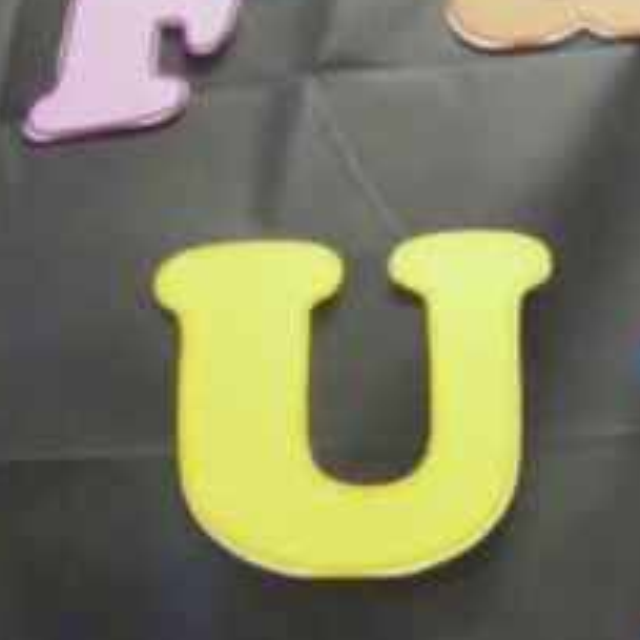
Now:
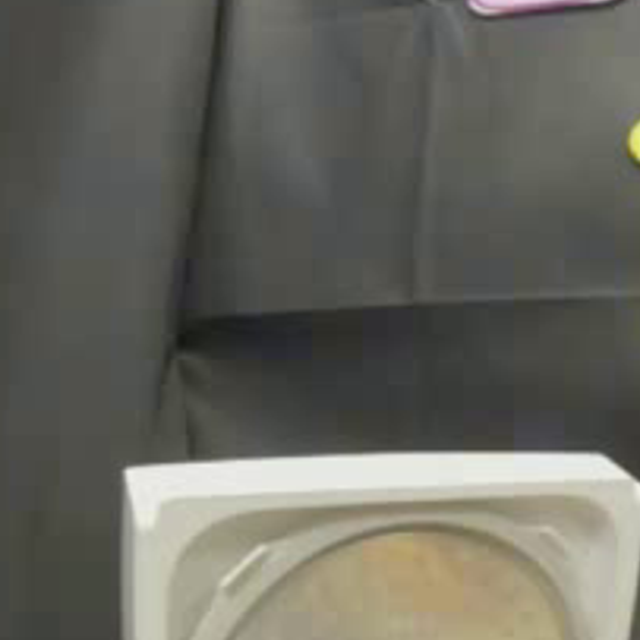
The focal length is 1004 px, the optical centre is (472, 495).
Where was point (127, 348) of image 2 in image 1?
out of view
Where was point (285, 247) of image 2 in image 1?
out of view
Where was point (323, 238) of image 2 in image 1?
out of view
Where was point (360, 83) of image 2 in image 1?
out of view
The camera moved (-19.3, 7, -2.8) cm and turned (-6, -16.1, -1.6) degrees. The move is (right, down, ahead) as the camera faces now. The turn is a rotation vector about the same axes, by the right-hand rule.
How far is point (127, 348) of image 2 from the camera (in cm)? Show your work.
Match in image 1: out of view, so can't triangulate
Depth ≈ 101.2 cm
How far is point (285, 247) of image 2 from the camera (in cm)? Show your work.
Match in image 1: out of view, so can't triangulate
Depth ≈ 106.5 cm
